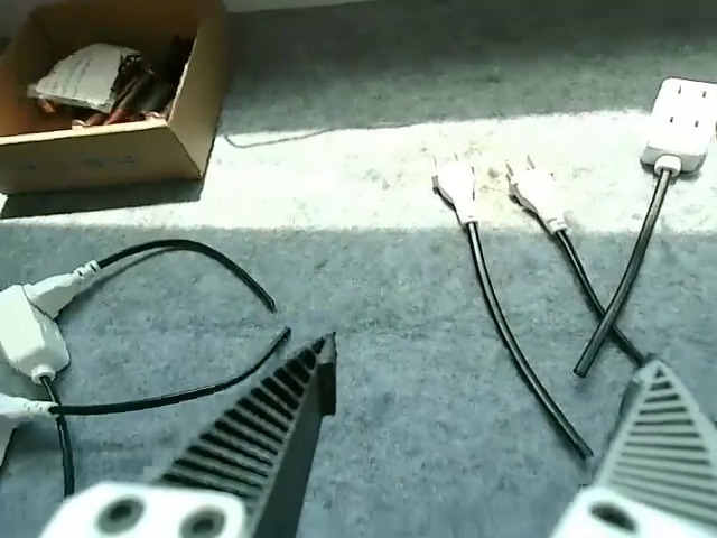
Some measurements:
does pixel (x=203, y=178) exceed 20 centimetres in distance from the camera
yes
From this vantage point, how far off is the cardboard box at pixel (x=113, y=100)? Answer in cm.
36 centimetres
distance from camera to pixel (x=146, y=370)? Answer in cm.
27 centimetres
Where along the depth axis is pixel (x=459, y=450), counting from the camera? Answer in cm.
22 centimetres
